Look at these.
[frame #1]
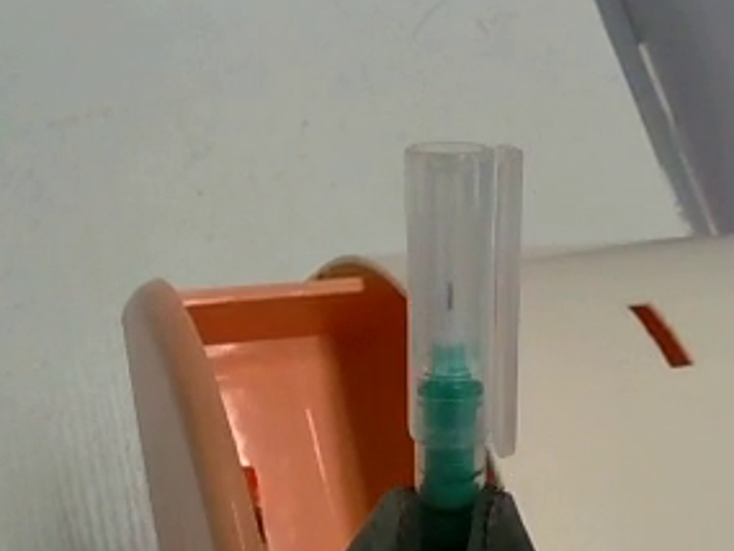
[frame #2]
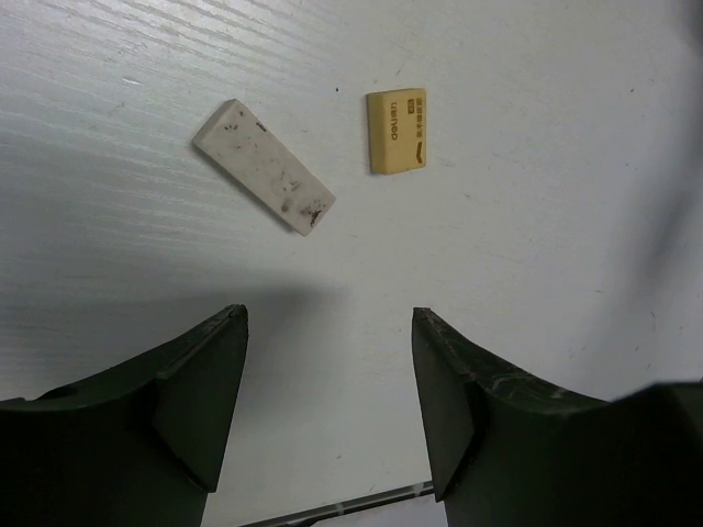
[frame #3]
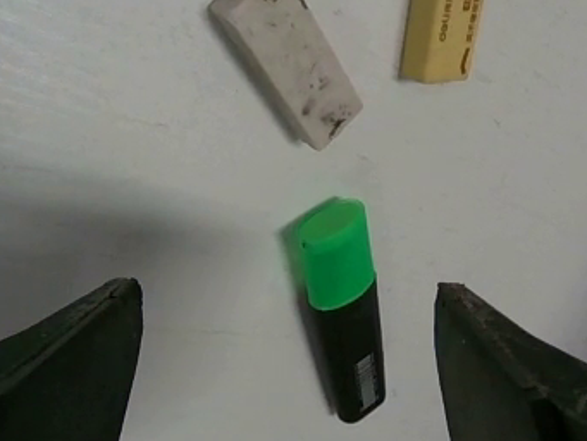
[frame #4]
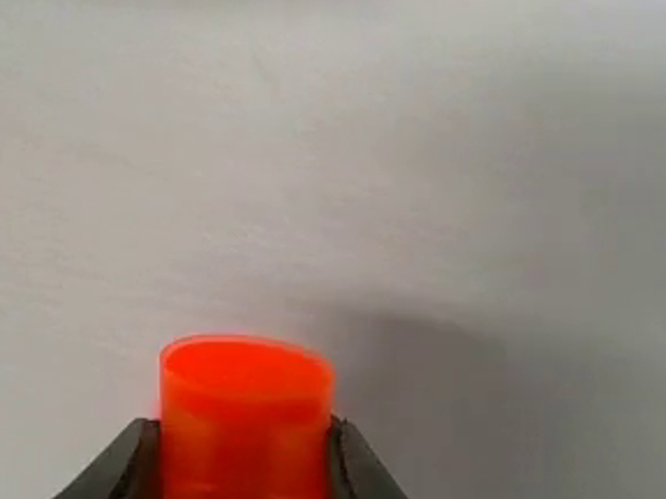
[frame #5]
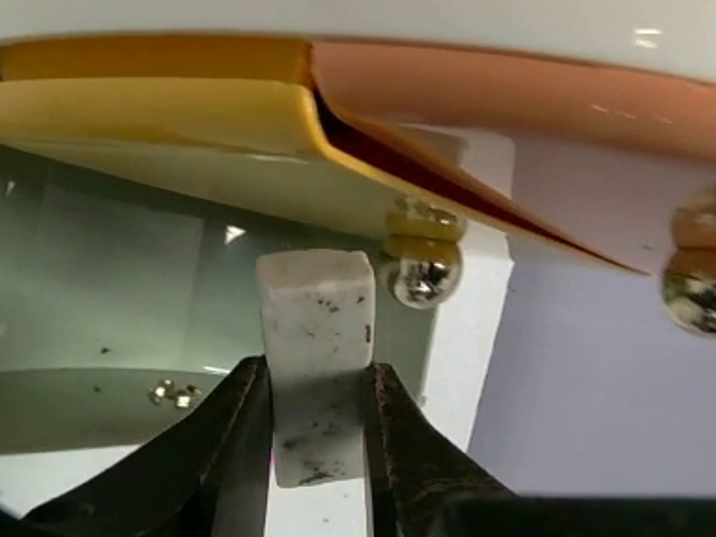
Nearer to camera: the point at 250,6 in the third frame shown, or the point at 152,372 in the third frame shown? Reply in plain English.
The point at 250,6 in the third frame shown, by the look of it.
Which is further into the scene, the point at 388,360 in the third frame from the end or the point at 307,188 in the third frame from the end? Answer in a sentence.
The point at 388,360 in the third frame from the end is the more distant one.
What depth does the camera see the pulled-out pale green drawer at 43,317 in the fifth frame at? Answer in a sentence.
The camera is 25.8 centimetres from the pulled-out pale green drawer at 43,317 in the fifth frame.
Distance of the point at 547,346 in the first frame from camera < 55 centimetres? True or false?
True.
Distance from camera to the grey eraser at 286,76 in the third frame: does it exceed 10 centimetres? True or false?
True.
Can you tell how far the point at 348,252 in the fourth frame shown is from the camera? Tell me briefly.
It's about 20.8 centimetres away.
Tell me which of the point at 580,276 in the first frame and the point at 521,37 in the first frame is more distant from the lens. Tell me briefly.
Farther: the point at 521,37 in the first frame
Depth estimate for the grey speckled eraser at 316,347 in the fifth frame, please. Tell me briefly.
Looks like 14.0 centimetres.
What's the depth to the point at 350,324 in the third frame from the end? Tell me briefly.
That's 24.3 centimetres.
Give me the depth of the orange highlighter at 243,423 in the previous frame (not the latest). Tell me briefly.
Looks like 13.2 centimetres.
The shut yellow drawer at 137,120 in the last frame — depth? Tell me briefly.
10.7 centimetres or so.
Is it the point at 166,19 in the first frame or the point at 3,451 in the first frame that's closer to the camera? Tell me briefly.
Looks like the point at 3,451 in the first frame.
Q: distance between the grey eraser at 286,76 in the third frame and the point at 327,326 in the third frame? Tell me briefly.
About 9.5 centimetres, straight-line.
